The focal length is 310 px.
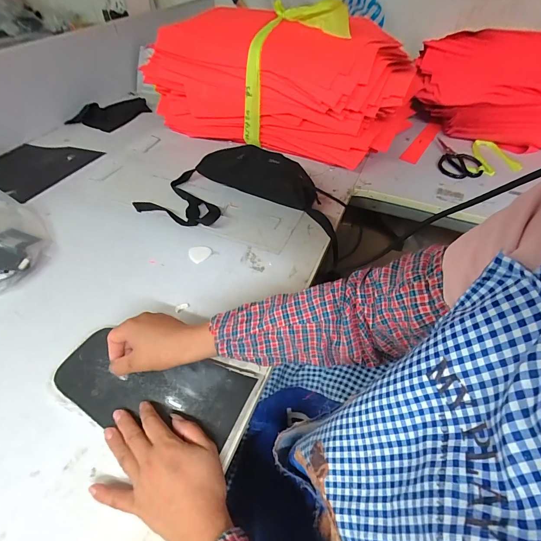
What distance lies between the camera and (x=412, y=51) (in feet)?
3.931

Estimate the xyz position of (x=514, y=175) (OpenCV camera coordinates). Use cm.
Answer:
(66.5, -25.8, 82.1)

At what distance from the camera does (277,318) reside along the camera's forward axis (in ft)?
1.216

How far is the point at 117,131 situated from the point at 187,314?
2.249 ft

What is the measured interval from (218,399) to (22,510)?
0.225 m

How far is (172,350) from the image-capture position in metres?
0.377

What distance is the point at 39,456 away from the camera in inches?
14.87

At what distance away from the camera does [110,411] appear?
0.395 metres

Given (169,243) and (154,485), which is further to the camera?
(169,243)

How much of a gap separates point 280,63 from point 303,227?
382mm

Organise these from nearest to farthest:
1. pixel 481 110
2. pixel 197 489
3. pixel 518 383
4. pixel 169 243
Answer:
pixel 518 383, pixel 197 489, pixel 169 243, pixel 481 110

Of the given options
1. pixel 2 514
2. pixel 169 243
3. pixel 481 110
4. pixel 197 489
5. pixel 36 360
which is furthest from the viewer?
pixel 481 110

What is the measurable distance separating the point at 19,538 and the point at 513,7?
156.0 centimetres

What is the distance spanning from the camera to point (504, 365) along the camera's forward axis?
0.622ft

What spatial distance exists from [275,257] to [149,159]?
494mm

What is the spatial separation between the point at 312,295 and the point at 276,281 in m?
0.177

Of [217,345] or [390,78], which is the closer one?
[217,345]

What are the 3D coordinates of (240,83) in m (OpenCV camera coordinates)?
(-0.072, -0.462, 0.780)

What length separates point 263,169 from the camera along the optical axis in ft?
2.030

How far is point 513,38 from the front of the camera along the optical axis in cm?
82.4

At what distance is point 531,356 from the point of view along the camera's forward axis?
16.8cm

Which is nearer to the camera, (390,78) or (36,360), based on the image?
(36,360)

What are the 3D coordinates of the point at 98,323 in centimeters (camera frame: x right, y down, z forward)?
(-26.8, 8.3, 50.7)
